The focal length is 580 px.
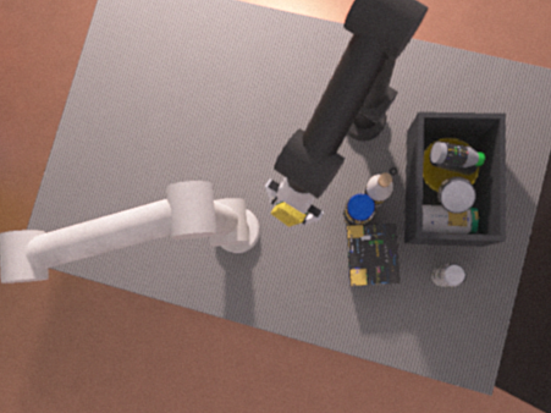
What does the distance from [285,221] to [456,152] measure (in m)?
0.430

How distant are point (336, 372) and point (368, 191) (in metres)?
0.951

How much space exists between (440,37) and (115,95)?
1300mm

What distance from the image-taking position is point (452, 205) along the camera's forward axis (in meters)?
1.416

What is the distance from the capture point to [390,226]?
57.30 inches

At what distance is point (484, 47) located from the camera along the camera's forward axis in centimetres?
224.3

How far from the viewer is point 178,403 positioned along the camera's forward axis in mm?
2119

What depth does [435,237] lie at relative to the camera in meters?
1.342

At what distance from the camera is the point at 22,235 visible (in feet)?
3.785

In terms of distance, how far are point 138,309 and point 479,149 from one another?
1.351m

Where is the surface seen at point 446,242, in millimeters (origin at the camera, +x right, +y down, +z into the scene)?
(419, 89, 1425)

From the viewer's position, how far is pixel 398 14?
844 millimetres

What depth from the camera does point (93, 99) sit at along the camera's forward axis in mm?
1622

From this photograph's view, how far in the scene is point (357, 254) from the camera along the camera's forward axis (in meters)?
1.450

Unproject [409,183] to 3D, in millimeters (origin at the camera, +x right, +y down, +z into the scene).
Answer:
(337, -56, 1465)

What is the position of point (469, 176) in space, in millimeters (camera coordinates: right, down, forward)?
(497, -76, 1499)
